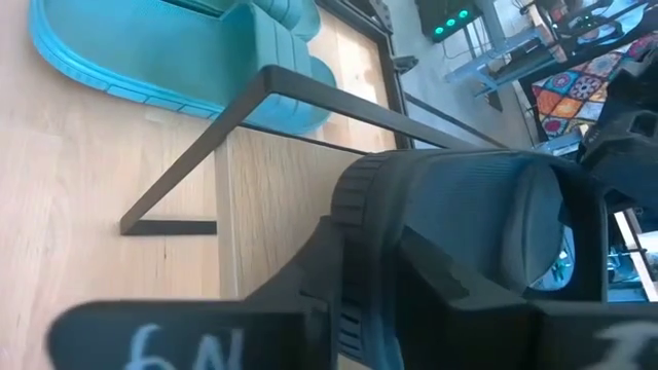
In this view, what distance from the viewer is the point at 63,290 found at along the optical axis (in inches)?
7.68

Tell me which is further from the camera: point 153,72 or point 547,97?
point 547,97

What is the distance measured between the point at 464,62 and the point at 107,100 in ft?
11.25

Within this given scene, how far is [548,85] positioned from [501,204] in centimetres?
548.2

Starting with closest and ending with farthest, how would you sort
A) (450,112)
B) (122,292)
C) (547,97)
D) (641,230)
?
(122,292) < (641,230) < (450,112) < (547,97)

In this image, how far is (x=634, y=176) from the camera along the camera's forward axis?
13.6 cm

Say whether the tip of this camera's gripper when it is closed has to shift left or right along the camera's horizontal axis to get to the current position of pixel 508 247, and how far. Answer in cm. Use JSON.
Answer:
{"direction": "right", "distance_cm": 7.7}

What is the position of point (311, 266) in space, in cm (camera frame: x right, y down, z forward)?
(-0.3, 1.8, 7.1)

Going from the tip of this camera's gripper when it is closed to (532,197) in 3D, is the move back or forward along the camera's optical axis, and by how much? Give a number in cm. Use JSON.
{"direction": "forward", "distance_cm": 5.6}

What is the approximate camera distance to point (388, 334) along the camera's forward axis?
0.09m

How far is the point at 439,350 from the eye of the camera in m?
0.06

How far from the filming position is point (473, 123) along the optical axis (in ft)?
10.51

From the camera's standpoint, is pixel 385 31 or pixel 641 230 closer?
pixel 385 31

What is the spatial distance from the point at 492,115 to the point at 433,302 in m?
4.08

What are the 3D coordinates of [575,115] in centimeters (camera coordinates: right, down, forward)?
(325.3, -88.4, 435.0)

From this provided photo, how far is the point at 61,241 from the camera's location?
0.658 ft

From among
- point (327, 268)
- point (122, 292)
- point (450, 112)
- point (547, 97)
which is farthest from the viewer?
point (547, 97)

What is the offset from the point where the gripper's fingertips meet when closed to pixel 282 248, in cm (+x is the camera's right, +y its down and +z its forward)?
(-2.6, 0.4, 0.7)

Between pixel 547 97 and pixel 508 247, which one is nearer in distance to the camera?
pixel 508 247

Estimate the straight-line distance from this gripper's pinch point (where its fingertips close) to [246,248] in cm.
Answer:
3.7

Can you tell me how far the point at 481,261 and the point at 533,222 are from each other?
0.04m

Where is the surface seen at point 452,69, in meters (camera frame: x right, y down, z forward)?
(1.204, -1.086, 3.187)

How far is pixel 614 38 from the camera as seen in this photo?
293.9cm

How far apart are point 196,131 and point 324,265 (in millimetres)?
247

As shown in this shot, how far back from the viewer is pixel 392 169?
0.326 feet

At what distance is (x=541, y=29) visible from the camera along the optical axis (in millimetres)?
2661

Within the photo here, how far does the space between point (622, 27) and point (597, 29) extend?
0.22 metres
